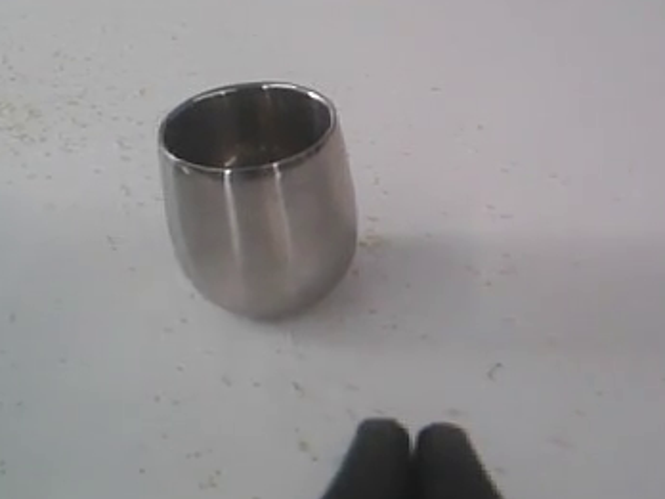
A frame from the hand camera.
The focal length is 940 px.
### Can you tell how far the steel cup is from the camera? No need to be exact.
35 cm

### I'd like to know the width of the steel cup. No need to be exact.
7 cm

